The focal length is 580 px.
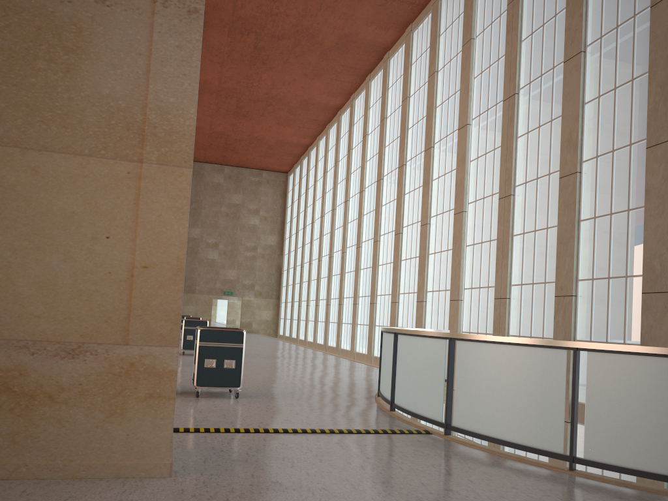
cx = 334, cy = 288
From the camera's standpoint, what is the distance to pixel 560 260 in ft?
54.9

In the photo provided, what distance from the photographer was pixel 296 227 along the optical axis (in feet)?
181

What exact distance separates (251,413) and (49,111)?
6.57 metres

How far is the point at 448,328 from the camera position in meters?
23.2

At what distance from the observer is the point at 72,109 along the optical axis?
6397 mm

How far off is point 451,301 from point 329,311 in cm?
1910

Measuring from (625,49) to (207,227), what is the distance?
49.3m

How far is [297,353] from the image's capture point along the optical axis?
30.8m

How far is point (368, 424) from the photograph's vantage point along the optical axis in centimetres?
1059

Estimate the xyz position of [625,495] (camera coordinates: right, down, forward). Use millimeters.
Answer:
(3462, 2456, 6846)

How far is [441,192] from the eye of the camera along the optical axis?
82.3ft

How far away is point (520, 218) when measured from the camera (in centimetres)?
1911

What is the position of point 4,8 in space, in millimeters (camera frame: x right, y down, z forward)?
(-3571, -3034, 6251)

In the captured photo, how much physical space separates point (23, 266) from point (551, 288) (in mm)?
14823

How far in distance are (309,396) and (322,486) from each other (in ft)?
24.7

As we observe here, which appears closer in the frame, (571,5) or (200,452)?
(200,452)

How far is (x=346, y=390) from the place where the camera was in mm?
15560

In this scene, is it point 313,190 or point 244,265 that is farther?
point 244,265

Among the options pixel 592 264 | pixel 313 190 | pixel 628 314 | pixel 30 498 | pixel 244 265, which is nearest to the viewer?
pixel 30 498

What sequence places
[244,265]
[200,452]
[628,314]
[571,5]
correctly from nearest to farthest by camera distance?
1. [200,452]
2. [628,314]
3. [571,5]
4. [244,265]

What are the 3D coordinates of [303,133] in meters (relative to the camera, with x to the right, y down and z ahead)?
(-2.54, -12.99, 48.41)

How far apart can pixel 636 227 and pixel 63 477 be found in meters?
13.6

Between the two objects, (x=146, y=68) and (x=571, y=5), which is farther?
(x=571, y=5)
